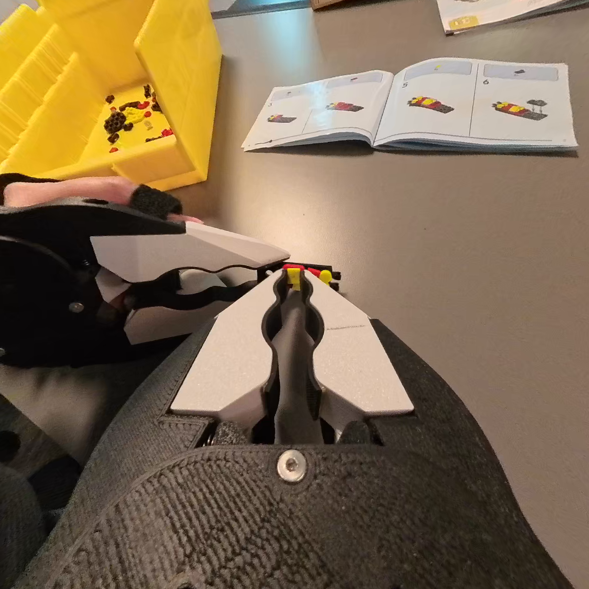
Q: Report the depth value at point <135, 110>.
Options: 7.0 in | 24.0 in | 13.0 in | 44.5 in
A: 13.0 in
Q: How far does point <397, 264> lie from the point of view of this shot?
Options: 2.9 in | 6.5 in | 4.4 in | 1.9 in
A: 6.5 in
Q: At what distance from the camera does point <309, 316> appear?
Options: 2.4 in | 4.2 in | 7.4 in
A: 4.2 in
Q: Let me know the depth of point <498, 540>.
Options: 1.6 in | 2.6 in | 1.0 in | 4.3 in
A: 1.6 in
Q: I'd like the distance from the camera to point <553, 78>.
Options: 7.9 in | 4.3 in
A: 7.9 in
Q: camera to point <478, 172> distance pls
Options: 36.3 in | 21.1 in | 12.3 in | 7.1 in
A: 7.1 in
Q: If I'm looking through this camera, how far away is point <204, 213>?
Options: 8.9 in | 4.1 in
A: 8.9 in
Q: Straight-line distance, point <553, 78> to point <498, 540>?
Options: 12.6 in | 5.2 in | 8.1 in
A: 12.6 in
